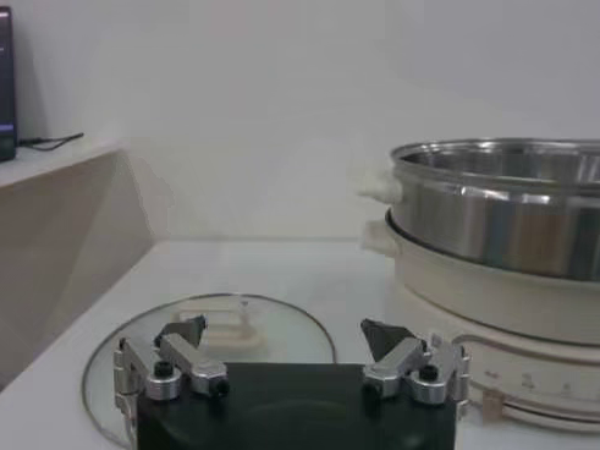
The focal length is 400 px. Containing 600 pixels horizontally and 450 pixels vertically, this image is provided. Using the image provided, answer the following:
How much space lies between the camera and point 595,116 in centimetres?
72.2

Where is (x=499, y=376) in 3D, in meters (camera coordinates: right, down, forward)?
(0.174, 0.132, 0.364)

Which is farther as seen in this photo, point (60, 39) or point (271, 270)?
point (60, 39)

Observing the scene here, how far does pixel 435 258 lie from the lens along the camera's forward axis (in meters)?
0.374

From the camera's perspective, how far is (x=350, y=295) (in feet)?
1.987

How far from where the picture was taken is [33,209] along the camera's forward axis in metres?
0.851

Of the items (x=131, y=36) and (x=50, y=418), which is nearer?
(x=50, y=418)

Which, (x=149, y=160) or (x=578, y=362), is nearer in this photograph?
(x=578, y=362)

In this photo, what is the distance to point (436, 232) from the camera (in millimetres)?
370

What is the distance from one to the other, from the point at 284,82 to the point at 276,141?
4.24 inches

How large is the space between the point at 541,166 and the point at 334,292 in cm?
31.8

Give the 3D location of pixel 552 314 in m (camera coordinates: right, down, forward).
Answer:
(0.199, 0.071, 0.330)

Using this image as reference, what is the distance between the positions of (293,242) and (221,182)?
0.189 m

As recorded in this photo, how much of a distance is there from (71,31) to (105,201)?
1.109 feet

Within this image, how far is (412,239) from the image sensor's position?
39.7cm

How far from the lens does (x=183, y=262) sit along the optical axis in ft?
2.410

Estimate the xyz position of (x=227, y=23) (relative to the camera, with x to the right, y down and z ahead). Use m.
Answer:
(-0.132, -0.365, 0.722)

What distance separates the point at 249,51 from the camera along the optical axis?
73.3 cm

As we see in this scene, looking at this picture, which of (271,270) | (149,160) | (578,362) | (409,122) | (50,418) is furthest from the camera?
(149,160)

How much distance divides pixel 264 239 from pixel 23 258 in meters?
0.574

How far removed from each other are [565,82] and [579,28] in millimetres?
82

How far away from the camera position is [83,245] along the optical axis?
0.865 m

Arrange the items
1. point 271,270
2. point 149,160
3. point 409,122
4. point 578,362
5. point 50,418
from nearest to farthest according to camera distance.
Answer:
point 578,362 → point 50,418 → point 271,270 → point 409,122 → point 149,160
